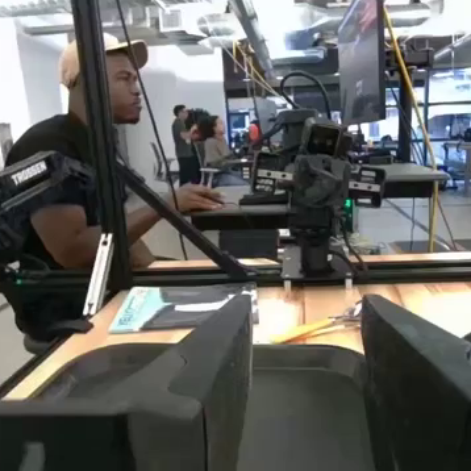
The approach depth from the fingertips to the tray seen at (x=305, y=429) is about 8.1in.
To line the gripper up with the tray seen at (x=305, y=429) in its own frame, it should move 0.8in to the right and 9.6in down.
